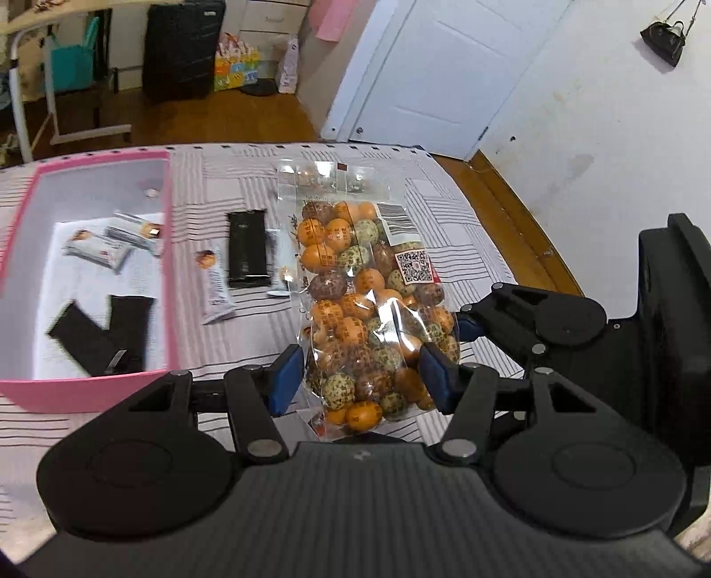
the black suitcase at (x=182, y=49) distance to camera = 108cm
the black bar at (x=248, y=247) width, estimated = 5cm
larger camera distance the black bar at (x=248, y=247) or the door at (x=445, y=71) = the door
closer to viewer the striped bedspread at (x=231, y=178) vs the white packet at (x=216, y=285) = the white packet
